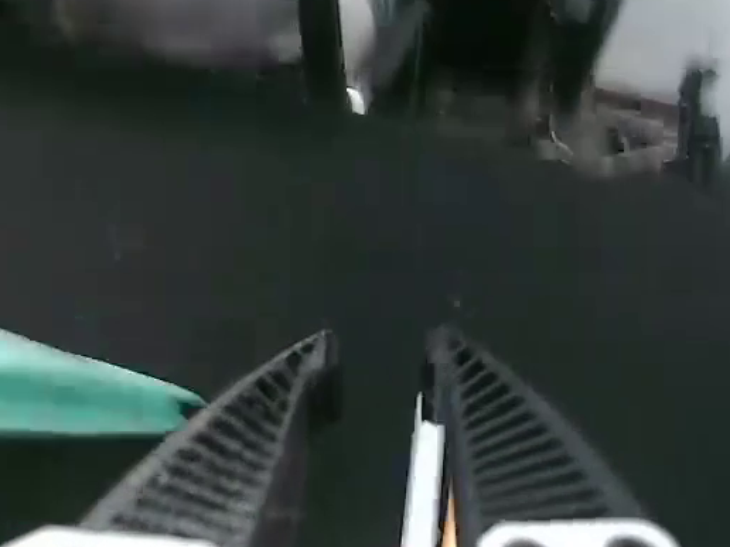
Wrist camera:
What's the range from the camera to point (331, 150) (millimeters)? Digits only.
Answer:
437
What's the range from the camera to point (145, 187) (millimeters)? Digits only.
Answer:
406
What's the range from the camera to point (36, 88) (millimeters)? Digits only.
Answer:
461
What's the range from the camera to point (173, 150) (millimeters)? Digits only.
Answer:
429
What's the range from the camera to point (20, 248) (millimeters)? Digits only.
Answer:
370
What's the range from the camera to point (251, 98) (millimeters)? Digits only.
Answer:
468
